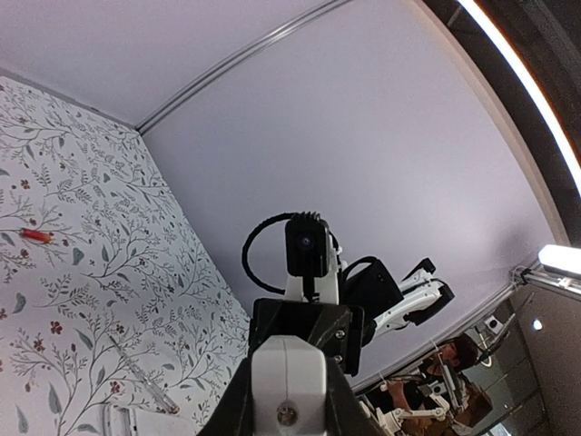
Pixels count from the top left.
How far back from the lens is the point at <121, 377>, in centimetres? No need to be exact. 30
Give me the range from the camera to the point at <166, 261>. Measure in centimetres. No need to be exact. 58
Range to the point at <260, 176>, in centimetres? No need to be exact. 84
Need to know the nearer one: the point at <502, 275> or the point at <536, 302>. point at <502, 275>
How long would a straight line from the point at <166, 261> to the point at <456, 381> be, in centimetres? No need to be exact. 80
